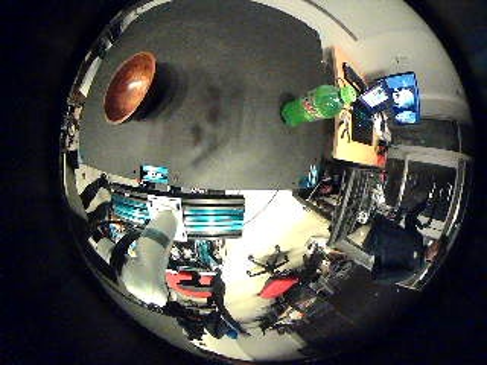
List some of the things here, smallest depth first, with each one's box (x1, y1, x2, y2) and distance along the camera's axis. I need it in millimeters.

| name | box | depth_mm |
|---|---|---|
| green soda bottle | [282, 85, 356, 126] | 191 |
| wooden desk | [332, 47, 384, 167] | 562 |

